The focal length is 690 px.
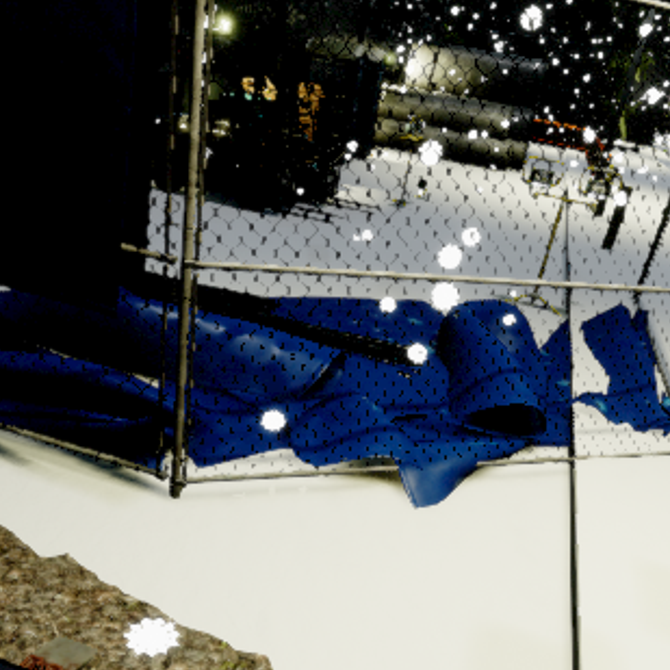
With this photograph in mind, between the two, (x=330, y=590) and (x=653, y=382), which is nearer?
(x=330, y=590)

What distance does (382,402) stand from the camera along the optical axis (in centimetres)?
608

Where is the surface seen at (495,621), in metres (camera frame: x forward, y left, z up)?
(3.71, -0.91, -1.63)

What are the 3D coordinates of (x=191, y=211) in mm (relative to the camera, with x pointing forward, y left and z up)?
(3739, 739, 600)

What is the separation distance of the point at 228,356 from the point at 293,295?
3.08m

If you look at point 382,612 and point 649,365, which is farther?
point 649,365

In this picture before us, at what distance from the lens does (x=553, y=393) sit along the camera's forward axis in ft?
22.7

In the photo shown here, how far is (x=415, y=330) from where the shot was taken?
26.6 ft

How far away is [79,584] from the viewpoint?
3470 mm

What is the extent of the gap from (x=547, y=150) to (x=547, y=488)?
36.3 m

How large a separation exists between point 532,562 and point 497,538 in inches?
11.0

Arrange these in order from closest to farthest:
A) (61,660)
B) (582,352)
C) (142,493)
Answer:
(61,660) < (142,493) < (582,352)

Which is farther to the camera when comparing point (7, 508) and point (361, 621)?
point (7, 508)

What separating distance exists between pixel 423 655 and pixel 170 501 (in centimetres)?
188

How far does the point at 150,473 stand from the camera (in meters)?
4.33

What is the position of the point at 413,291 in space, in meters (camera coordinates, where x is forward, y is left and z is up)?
(9.78, -1.08, 0.51)

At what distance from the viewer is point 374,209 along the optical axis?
15.1m

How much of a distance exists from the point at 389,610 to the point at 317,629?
1.47 feet

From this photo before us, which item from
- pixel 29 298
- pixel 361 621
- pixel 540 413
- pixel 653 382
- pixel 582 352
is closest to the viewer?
pixel 361 621

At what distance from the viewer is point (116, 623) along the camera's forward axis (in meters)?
3.23

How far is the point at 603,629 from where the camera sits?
3.56 metres

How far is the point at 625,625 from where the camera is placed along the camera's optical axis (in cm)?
362

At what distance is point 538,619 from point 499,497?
1276mm
